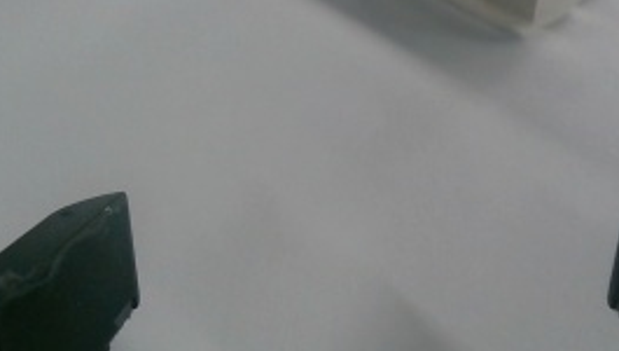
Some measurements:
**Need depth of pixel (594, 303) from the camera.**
0.147 m

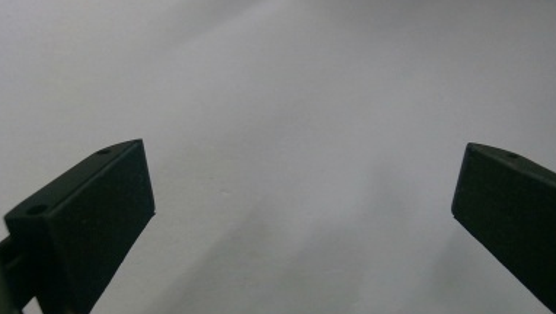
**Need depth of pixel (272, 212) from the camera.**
0.135 m

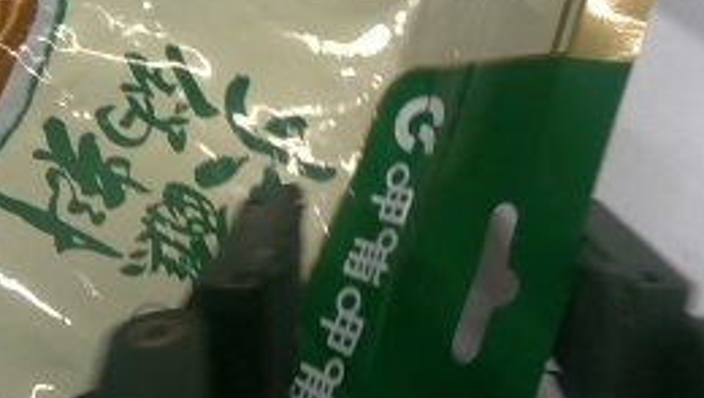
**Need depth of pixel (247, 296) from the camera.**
0.071 m

